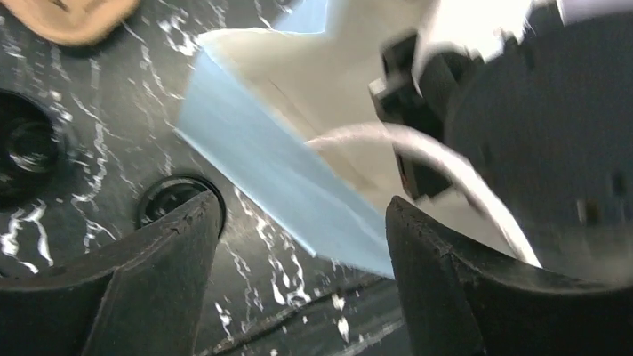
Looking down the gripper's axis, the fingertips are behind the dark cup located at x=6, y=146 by 141 mm.
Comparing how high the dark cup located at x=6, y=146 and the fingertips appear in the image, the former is higher.
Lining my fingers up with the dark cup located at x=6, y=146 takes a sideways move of 266 mm to the left.
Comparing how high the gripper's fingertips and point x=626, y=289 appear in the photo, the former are higher.
